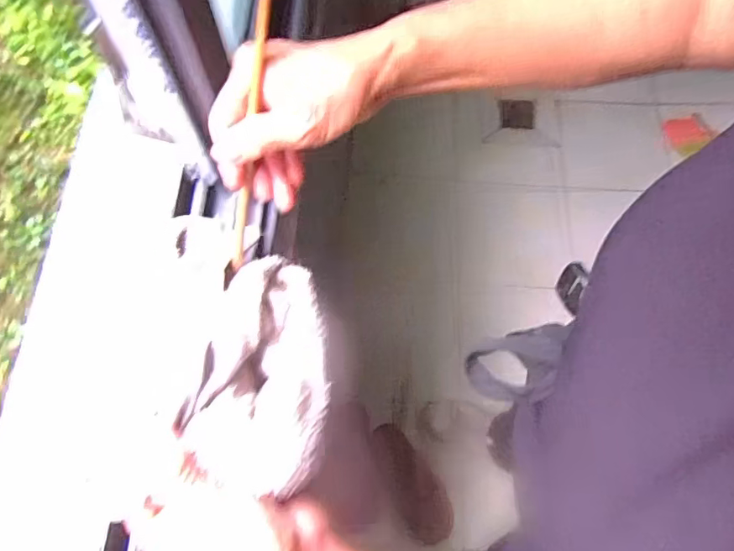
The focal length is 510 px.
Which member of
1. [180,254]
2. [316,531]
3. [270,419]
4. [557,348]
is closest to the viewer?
[316,531]

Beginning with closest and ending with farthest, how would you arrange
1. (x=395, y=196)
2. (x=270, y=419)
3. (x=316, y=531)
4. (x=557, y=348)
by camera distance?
(x=316, y=531)
(x=270, y=419)
(x=557, y=348)
(x=395, y=196)

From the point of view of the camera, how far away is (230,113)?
0.300 metres

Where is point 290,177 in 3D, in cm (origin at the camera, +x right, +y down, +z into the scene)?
(-5.0, -6.5, 33.8)

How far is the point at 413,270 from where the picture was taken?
4.633 ft

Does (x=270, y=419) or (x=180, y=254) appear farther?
(x=180, y=254)

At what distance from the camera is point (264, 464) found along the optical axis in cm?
28.0

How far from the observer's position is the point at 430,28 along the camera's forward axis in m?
0.286

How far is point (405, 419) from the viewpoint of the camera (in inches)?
47.25

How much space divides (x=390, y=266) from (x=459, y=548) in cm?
69.7

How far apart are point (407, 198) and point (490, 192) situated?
242 mm

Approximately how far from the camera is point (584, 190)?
1.482m

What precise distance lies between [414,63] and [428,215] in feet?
3.796

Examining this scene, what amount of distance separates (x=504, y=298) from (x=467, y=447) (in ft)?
1.309

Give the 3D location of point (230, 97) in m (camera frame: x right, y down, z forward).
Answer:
(-0.080, -0.104, 0.298)

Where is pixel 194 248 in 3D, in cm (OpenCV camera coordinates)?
(-13.9, -2.2, 41.1)

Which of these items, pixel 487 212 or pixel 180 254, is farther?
pixel 487 212

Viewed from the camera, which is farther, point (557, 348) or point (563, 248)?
point (563, 248)

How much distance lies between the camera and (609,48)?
296 millimetres

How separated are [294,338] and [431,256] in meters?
1.111

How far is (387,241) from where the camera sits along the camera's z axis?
142.0cm

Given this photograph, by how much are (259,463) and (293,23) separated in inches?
48.30

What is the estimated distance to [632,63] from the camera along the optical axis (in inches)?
12.06
